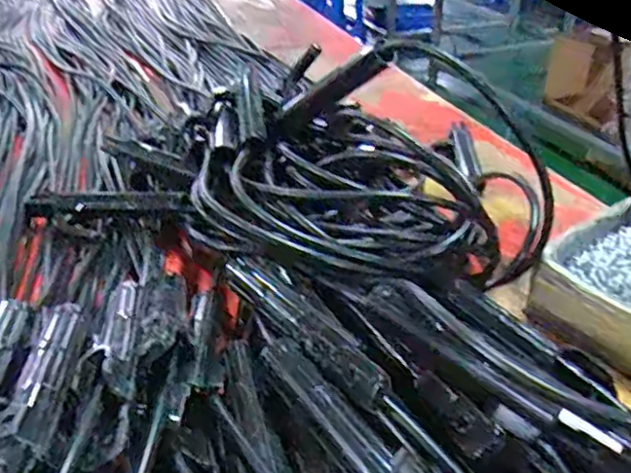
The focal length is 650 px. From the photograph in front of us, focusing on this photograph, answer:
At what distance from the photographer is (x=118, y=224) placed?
0.714 m

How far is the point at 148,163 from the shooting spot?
77.0cm

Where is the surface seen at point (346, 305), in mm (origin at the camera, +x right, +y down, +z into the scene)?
(24, 53, 497)

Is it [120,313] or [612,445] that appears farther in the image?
[120,313]

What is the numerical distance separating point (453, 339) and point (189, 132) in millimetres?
429

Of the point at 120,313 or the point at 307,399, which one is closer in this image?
the point at 307,399

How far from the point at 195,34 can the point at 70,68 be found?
0.286 metres

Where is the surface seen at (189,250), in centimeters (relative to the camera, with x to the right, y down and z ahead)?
(-13.9, 1.6, 70.9)

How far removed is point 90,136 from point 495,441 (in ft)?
2.504

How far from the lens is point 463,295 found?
0.524 metres

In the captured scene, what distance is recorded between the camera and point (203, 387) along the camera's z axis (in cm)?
42.6

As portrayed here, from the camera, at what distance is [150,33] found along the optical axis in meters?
1.389

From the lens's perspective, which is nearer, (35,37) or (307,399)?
(307,399)

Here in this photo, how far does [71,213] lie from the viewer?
0.709 meters

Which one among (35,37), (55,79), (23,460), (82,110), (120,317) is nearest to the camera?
(23,460)

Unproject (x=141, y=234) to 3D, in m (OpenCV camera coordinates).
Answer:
(-0.185, -0.003, 0.689)

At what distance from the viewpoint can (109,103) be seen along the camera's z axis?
1.038 meters

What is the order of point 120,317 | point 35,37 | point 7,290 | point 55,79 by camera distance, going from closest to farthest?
point 120,317 < point 7,290 < point 55,79 < point 35,37

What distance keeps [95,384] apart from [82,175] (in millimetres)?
527

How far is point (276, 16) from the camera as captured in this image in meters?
1.640

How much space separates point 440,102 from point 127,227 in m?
0.587

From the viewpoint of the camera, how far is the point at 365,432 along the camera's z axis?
1.172 feet

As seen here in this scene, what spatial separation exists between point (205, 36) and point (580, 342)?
107.6 centimetres
